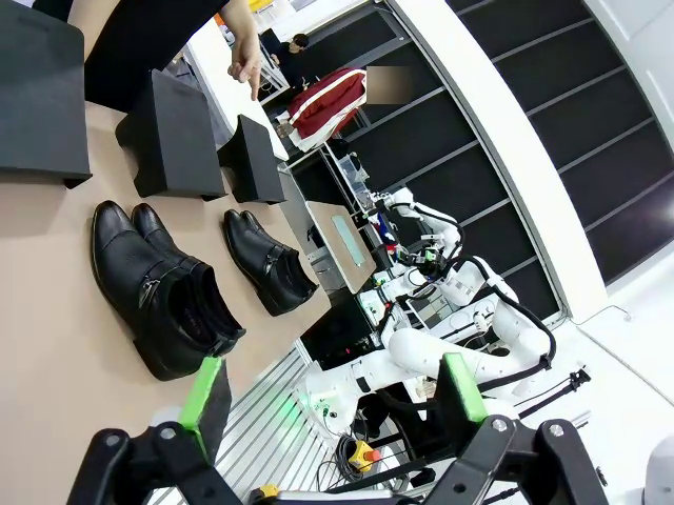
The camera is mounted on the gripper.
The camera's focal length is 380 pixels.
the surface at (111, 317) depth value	17.0 inches
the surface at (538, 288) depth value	174.6 inches
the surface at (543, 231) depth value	160.6 inches
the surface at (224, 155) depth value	39.0 inches
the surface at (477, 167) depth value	174.8 inches
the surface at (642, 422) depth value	75.5 inches
